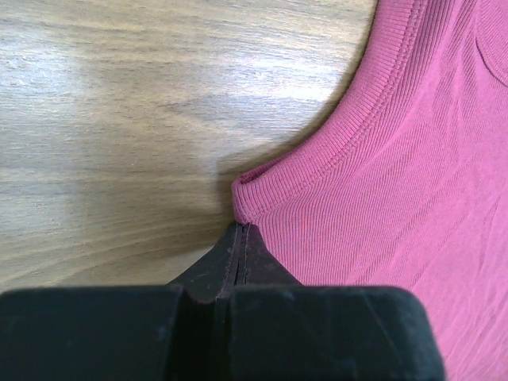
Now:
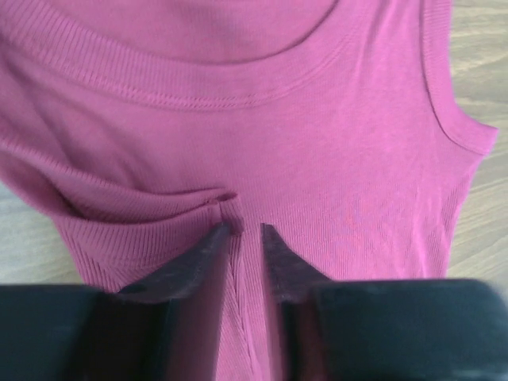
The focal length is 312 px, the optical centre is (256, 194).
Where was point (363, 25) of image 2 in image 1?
out of view
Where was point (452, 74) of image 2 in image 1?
out of view
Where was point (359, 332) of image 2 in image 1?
on the gripper
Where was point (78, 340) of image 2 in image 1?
on the gripper
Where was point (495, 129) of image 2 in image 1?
out of view
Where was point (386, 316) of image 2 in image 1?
on the gripper
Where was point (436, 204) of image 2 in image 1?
out of view
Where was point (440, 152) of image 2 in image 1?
out of view
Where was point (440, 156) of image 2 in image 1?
out of view
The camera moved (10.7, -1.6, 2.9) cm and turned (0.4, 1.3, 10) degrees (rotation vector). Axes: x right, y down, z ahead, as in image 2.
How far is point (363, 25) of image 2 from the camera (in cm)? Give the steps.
Match in image 1: out of view, so can't triangulate
Estimated depth ≈ 16.9 cm
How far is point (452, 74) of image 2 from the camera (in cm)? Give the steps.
Match in image 1: out of view, so can't triangulate
Estimated depth ≈ 21.2 cm
